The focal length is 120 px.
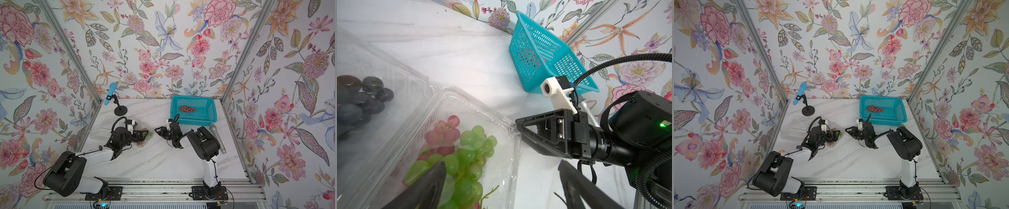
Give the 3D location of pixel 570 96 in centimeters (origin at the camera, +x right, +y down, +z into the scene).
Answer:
(12.1, -1.0, 21.0)

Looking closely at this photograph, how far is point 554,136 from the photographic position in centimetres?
16.5

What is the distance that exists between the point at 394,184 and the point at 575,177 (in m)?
0.18

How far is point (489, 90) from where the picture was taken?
28.3 cm

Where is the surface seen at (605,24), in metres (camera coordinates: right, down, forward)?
(0.512, -0.365, 0.583)

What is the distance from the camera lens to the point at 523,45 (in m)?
0.34

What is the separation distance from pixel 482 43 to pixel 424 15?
15.3cm

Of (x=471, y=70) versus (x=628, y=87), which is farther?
(x=628, y=87)

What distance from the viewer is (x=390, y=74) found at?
0.599 ft

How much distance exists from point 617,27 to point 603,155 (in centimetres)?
67.9

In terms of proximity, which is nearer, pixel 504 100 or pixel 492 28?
pixel 504 100

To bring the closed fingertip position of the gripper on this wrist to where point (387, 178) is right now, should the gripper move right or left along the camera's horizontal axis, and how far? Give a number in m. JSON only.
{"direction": "left", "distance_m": 0.129}

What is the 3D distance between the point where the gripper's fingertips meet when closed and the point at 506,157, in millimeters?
135

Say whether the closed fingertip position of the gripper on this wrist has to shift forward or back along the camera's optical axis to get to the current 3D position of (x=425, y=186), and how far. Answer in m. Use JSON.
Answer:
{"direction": "back", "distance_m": 0.024}

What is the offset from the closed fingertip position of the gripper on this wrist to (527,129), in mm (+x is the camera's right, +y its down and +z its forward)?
(37, -11, 83)

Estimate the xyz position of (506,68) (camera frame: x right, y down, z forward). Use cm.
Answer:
(1.1, -10.1, 37.0)

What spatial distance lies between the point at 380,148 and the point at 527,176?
227mm

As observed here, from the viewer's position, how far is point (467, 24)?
1.212ft

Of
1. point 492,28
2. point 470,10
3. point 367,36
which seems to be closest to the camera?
point 367,36

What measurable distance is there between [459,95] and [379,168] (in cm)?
14.0

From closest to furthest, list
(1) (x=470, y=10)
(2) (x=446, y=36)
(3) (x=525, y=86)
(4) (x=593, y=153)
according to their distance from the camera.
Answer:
(4) (x=593, y=153) < (2) (x=446, y=36) < (3) (x=525, y=86) < (1) (x=470, y=10)

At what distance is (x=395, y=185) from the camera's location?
132 mm

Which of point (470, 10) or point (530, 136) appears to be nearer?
point (530, 136)

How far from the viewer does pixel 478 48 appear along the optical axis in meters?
0.34

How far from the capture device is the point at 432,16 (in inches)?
11.82

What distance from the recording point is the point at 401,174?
13.8 centimetres

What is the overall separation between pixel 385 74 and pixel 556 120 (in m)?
0.27
